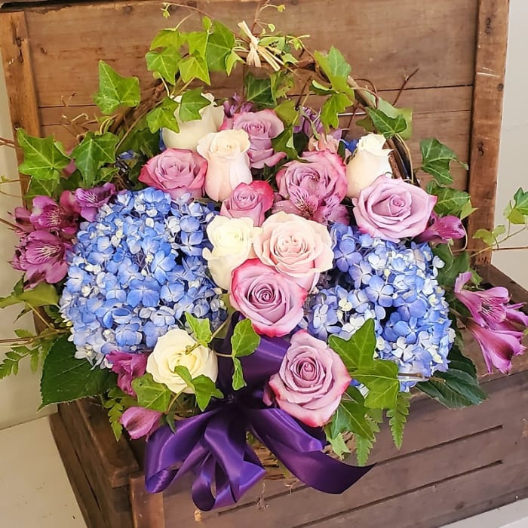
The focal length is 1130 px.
How far is the green leaf near (x=71, y=376) away from the blue hydrangea near (x=139, y=274)?
A. 62 mm
B. 129 mm
C. 89 mm
D. 43 mm
Answer:
B.
How far is the purple alstroemeria near (x=41, y=257) away from the pink rose near (x=309, y=380)?
A. 295 mm
B. 168 mm
Answer:
A.
How far is the white rose near (x=228, y=247) away from the purple satin ribbon near (x=231, y=447)?
A. 281 mm
B. 179 mm
C. 442 mm
Answer:
B.
To grasp the purple alstroemeria near (x=41, y=257), what opening width is needed?
A. 90 mm
B. 50 mm
Answer:
B.
I need the width of the pink rose near (x=309, y=380).
A. 70 mm
B. 110 mm
Answer:
A.
Not the length, the width: how wide is the green leaf near (x=71, y=376)?
A. 19 mm
B. 46 mm
C. 70 mm
D. 30 mm
Answer:
C.
Could you tell me the width of the blue hydrangea near (x=139, y=274)?
A. 359 mm
B. 175 mm
C. 41 mm
D. 85 mm
Answer:
B.
